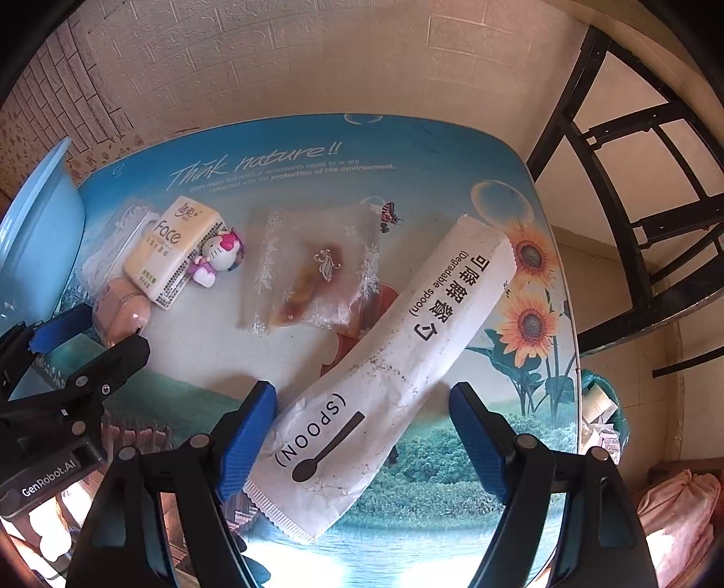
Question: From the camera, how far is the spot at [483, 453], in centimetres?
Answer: Looks like 7.4 centimetres.

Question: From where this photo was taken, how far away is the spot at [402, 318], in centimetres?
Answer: 12.3 centimetres from the camera.

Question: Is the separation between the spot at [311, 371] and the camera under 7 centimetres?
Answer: No

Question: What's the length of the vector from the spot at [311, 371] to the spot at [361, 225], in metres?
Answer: Close to 0.088 metres.

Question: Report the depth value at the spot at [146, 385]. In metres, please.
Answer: Depth: 0.125 metres.

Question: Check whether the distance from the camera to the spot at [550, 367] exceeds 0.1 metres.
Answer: Yes

